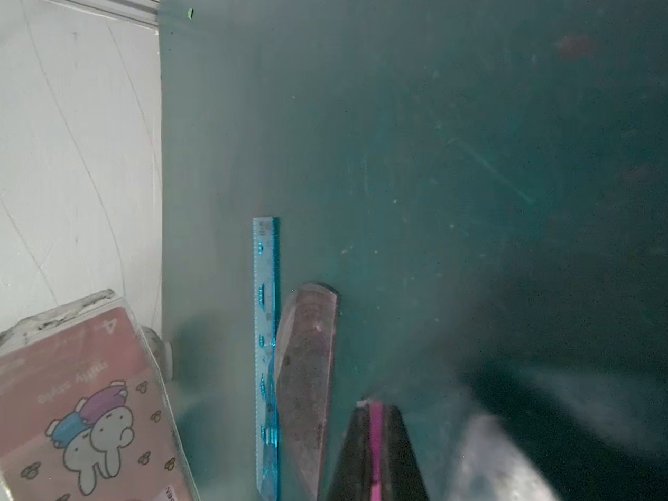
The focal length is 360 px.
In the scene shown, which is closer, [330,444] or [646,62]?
[646,62]

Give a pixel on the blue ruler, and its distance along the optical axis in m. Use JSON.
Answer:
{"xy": [266, 357], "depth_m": 0.224}

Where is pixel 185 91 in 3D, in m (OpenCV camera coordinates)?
(-0.167, -0.170, 0.411)

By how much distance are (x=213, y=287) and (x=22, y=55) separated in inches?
17.21

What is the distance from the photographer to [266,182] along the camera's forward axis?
8.80 inches

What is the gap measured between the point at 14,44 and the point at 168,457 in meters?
0.536

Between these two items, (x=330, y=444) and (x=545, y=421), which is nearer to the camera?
(x=545, y=421)

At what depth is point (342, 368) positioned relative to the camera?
158 mm

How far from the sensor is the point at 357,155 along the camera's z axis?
0.145 m

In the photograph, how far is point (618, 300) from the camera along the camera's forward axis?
7.1cm

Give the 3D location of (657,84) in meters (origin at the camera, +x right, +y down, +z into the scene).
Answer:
(0.064, -0.030, 0.063)

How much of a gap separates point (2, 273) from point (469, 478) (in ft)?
2.042

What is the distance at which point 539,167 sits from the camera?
0.272ft

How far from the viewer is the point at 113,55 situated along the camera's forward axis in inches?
21.12

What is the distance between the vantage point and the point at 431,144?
0.365 ft

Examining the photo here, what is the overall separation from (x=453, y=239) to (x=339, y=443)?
10.3 centimetres

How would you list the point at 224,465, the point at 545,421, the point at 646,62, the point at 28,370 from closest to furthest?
the point at 646,62
the point at 545,421
the point at 28,370
the point at 224,465

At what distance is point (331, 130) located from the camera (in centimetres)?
16.0
